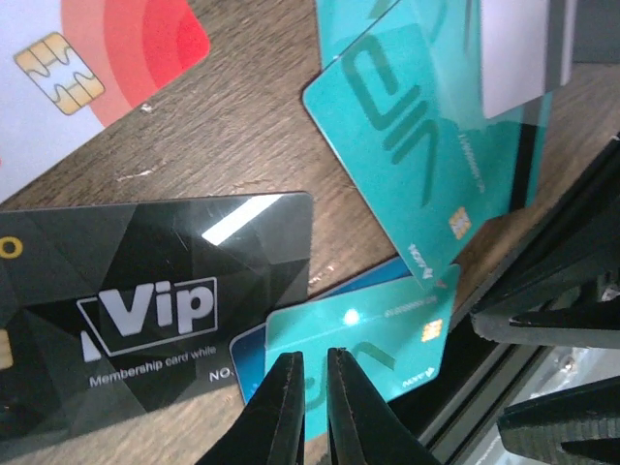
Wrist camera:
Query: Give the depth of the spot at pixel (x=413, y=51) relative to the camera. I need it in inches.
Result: 4.2 inches
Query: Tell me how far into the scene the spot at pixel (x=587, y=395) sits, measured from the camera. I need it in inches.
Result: 4.0 inches
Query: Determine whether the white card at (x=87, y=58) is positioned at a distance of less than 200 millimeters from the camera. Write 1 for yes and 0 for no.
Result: 1
